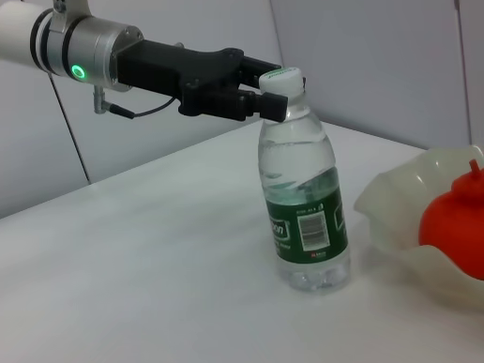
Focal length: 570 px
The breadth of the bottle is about 58 millimetres.
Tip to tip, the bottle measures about 179 millimetres.
